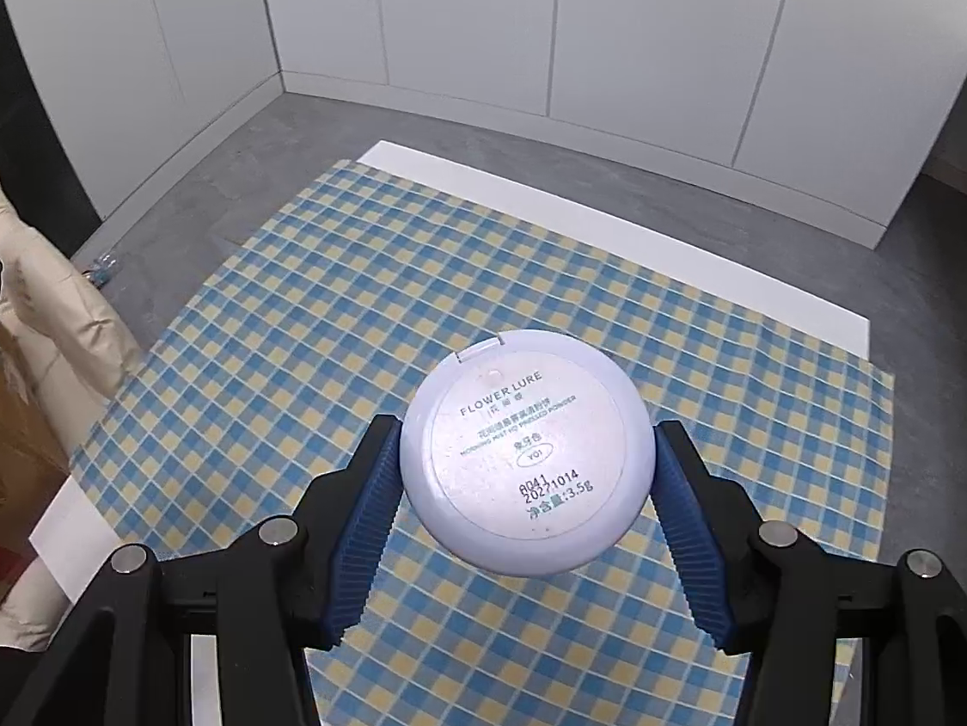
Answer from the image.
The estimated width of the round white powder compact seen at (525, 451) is 2.1 inches.
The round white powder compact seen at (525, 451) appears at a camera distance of 4.2 inches.
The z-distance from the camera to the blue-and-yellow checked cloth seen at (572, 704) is 9.3 inches.
